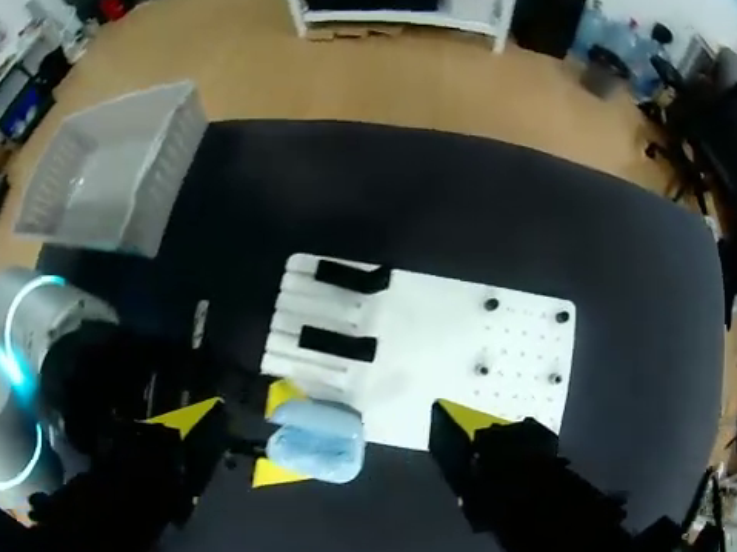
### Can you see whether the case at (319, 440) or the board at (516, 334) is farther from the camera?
the board

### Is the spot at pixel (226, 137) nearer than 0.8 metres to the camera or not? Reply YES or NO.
YES

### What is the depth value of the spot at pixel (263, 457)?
0.160 metres

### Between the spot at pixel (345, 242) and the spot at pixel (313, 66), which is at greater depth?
the spot at pixel (313, 66)

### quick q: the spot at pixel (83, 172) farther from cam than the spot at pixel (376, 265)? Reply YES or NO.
YES

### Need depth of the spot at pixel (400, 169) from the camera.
0.345 metres

